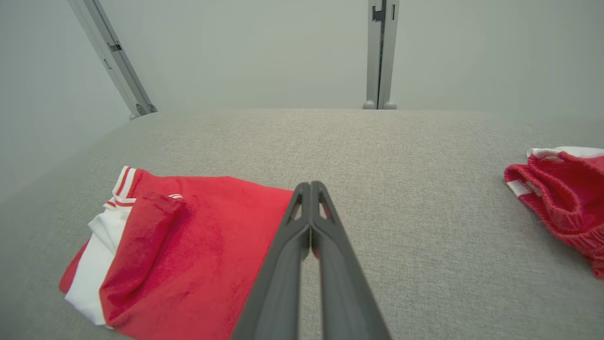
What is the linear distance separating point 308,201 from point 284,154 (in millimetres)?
263

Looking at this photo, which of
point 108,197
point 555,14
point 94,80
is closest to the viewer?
point 108,197

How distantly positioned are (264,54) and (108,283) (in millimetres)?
786

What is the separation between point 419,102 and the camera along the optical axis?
29.03 inches

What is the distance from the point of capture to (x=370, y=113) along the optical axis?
0.448 metres

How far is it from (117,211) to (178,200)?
6.8cm

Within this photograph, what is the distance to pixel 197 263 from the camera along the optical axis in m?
0.205

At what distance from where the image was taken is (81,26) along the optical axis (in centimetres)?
77.2

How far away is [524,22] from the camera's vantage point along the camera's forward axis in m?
0.537

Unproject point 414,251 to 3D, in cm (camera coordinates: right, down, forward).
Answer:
(10.1, 7.2, 21.2)

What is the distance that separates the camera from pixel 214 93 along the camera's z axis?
0.963 m

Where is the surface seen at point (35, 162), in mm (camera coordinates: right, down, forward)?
(-810, -22, 682)

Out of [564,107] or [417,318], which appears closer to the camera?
[417,318]

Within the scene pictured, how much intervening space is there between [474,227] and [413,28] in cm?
60.5

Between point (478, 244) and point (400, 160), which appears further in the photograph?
point (400, 160)

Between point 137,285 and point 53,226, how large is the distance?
0.240 meters

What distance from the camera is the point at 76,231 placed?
29.8 centimetres

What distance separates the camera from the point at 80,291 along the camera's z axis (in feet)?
0.680

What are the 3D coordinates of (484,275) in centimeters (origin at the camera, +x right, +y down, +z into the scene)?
(14.8, 8.5, 18.9)

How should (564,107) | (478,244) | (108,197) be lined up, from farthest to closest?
1. (564,107)
2. (108,197)
3. (478,244)

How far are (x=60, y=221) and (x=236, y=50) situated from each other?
0.712m

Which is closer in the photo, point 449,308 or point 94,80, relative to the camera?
point 449,308

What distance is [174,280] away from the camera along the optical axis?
19.6cm
